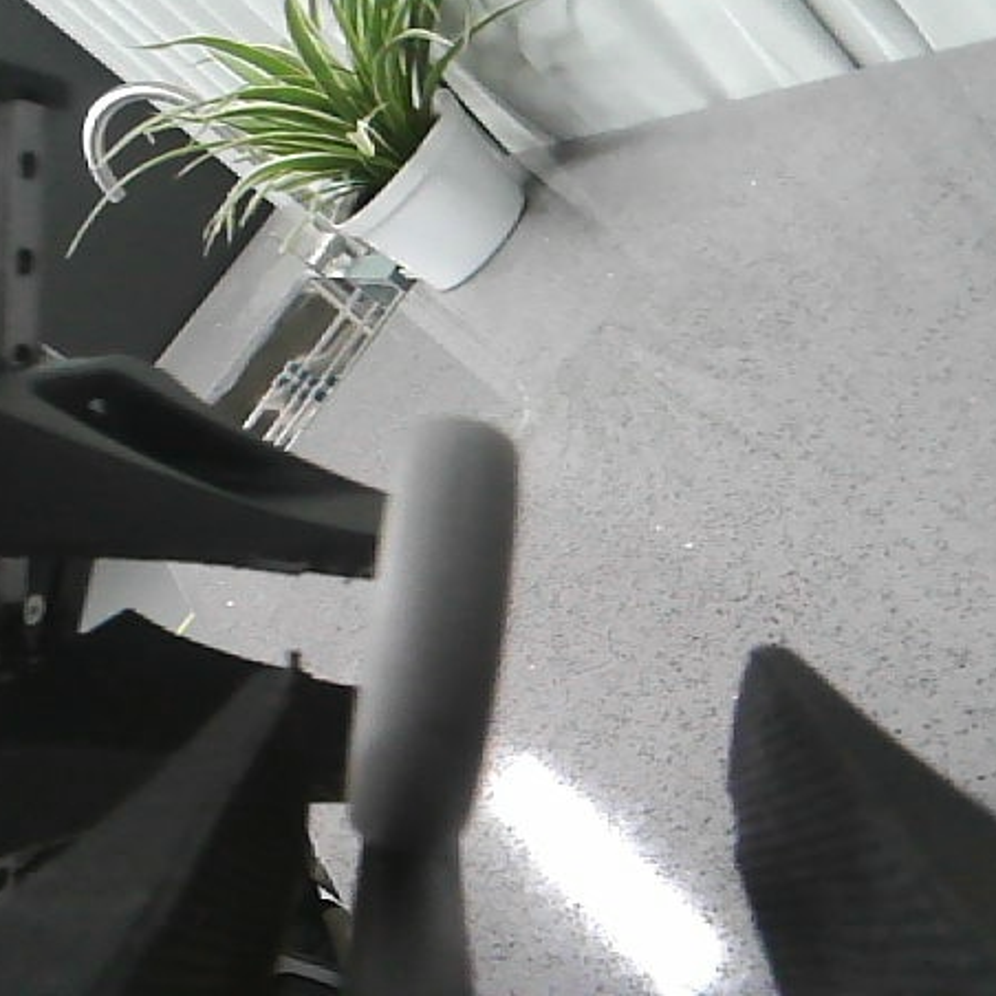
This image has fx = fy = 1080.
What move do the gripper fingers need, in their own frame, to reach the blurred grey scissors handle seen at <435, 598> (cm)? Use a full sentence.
Relative to the jaws and in their own frame, the blurred grey scissors handle seen at <435, 598> is 0.8 centimeters to the left, 3.2 centimeters up and 2.7 centimeters back.
